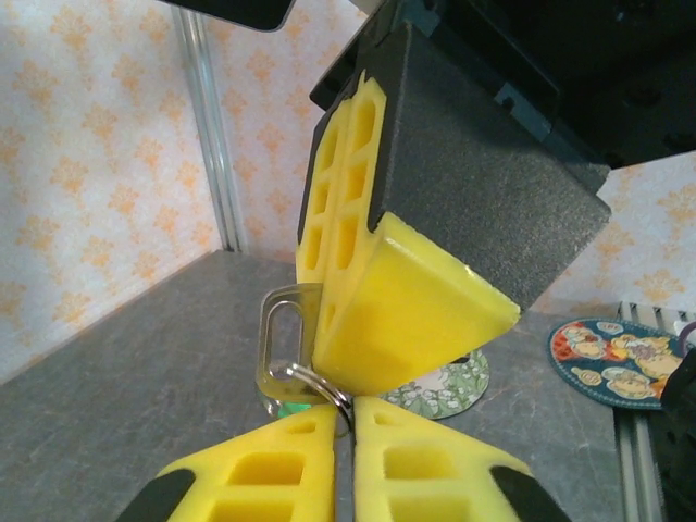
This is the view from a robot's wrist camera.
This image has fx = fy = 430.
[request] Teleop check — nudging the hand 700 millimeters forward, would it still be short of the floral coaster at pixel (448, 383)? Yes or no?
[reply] no
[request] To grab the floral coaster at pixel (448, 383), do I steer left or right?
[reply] I'm going with right.
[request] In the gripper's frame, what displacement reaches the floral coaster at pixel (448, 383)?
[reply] Go 120 millimeters to the right, 279 millimeters down and 327 millimeters forward.
